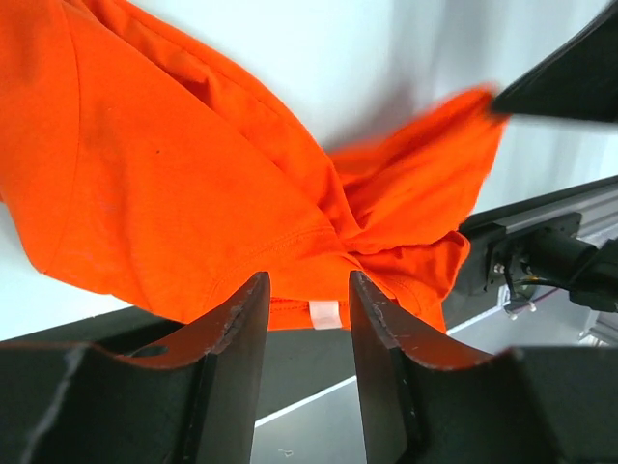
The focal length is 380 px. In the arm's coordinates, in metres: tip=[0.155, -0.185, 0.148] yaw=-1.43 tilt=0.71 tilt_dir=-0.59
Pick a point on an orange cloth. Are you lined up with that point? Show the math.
Orange cloth: pixel (161, 179)
Spot straight below the gripper: (223, 209)
Gap right in the picture ≈ -0.033 m
Gap up in the picture ≈ 0.022 m
Picture right, in the arm's axes = (cos(yaw), sin(yaw)) = (cos(-1.43), sin(-1.43)) = (0.140, -0.990)
Picture up, in the arm's axes = (-sin(yaw), cos(yaw)) = (0.990, 0.140)
Move = gap right × picture right + gap up × picture up = -0.033 × (0.140, -0.990) + 0.022 × (0.990, 0.140) = (0.017, 0.036) m
New position = tip + move = (0.155, -0.185) + (0.017, 0.036) = (0.172, -0.149) m
Distance to move = √(0.017² + 0.036²) = 0.040 m
Lined up (within 0.02 m)? 0.040 ≥ 0.02, so no
